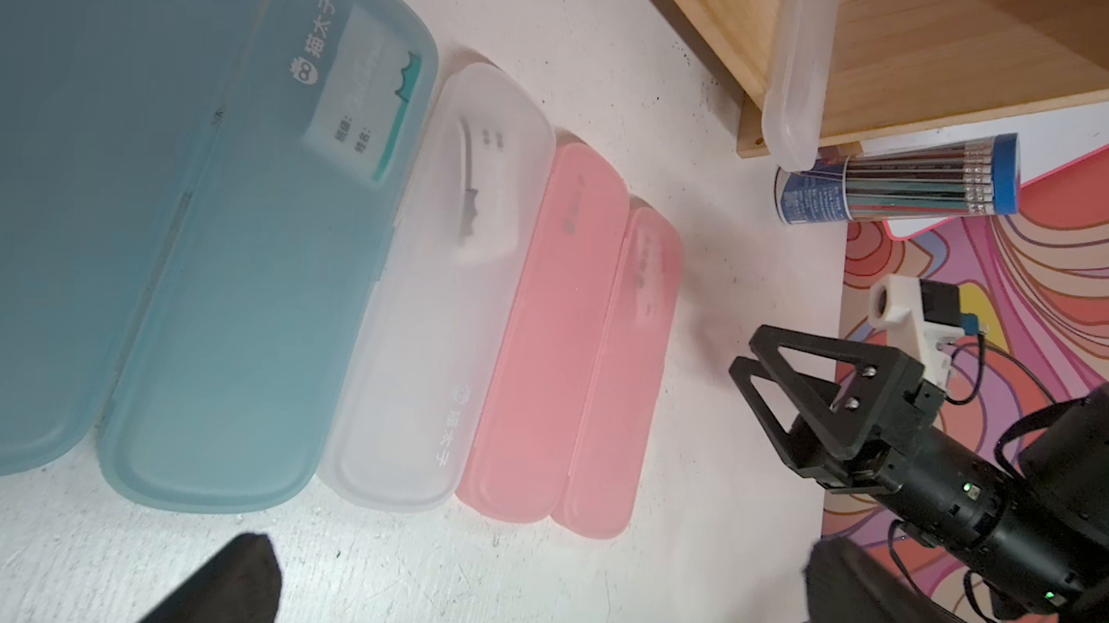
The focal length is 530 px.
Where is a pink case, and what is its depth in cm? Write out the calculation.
Location: (550, 346)
Opposite edges: (501, 520), (606, 161)
Span in pixels = sqrt((606 - 501)^2 + (520 - 161)^2) = 374 px
Real span: about 21.6 cm
Depth = focal length * real span / span in pixels = 530 * 21.6 / 374 = 30.6 cm
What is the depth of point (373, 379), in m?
0.24
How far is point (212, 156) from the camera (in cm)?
19.3
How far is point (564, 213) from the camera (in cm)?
32.9
